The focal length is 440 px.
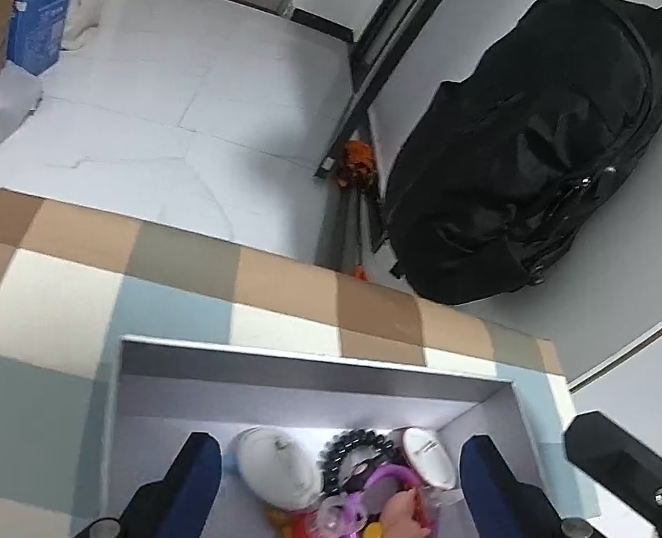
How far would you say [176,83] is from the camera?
3.857 ft

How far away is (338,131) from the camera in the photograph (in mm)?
1055

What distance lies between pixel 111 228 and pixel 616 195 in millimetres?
504

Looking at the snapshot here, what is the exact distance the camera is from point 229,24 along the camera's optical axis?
1.679 metres

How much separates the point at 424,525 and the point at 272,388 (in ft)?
0.304

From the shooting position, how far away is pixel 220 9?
1.790m

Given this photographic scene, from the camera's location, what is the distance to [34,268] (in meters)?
0.188

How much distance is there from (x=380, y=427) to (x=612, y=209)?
1.332 feet

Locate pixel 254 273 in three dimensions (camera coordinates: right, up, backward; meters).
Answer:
(-0.045, -0.002, -0.255)

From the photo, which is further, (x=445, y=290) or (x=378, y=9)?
(x=378, y=9)

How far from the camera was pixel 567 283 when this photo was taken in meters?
0.475

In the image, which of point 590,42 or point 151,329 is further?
point 590,42

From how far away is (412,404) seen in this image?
198 mm

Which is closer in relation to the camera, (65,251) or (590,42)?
(65,251)

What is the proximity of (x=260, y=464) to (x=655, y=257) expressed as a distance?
0.427 m

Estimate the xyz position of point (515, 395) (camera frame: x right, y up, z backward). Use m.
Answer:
(0.090, -0.060, -0.193)

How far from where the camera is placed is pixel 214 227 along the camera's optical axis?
0.867 metres

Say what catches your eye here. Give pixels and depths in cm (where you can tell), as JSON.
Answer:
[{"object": "purple ring", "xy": [389, 480]}, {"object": "black backpack", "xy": [538, 150], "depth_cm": 38.9}, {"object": "checked cloth", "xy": [56, 349], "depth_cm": 16.9}, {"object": "white round case", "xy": [279, 466], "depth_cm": 17.4}, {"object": "grey open box", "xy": [311, 380], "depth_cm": 16.6}, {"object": "black bead bracelet", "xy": [356, 441]}]
